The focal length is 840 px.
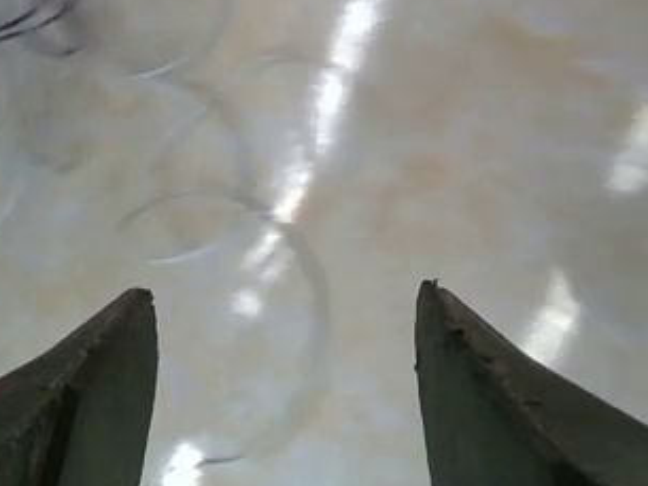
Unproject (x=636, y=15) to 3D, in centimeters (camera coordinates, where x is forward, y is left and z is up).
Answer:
(22.4, -8.5, 6.2)

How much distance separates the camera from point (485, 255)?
0.830 ft

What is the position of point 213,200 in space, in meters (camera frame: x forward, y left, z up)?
(0.302, 0.040, 0.016)

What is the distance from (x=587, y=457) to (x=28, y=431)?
0.055m

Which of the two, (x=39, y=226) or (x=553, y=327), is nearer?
(x=553, y=327)

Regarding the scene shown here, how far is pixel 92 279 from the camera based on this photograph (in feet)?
1.103

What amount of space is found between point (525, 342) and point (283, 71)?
11.9 cm

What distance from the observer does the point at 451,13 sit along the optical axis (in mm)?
249

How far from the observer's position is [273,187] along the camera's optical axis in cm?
28.8

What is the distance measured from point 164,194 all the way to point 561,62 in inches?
6.03

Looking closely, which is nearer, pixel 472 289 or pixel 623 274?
pixel 623 274

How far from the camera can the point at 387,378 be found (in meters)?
0.275

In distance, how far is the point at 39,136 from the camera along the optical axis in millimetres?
343

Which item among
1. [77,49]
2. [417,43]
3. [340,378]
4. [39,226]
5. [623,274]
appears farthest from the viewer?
[39,226]

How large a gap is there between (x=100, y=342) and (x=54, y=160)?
24.6 centimetres

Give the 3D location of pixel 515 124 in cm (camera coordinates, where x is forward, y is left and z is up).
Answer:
(24.4, -5.6, 3.5)

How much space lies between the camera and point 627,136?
22.9 cm

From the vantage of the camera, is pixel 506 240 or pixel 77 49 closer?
pixel 506 240

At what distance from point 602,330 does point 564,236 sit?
0.093ft

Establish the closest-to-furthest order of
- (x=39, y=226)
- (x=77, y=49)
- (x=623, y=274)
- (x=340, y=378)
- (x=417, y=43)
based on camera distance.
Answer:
(x=623, y=274), (x=417, y=43), (x=340, y=378), (x=77, y=49), (x=39, y=226)

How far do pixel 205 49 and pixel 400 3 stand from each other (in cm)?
7.7

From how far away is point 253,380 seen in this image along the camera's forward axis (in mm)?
301

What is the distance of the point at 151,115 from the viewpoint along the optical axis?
312 millimetres
